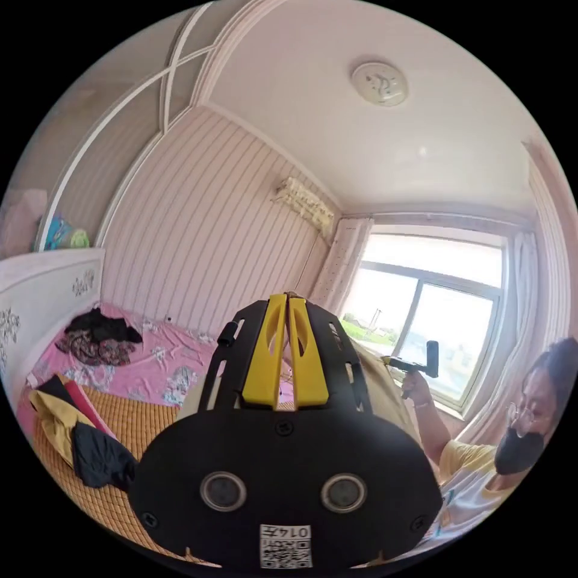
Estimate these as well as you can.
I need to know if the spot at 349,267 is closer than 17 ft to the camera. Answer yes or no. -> Yes.
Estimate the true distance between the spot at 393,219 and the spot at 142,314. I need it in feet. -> 12.3
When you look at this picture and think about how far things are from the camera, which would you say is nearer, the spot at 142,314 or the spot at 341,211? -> spot at 142,314
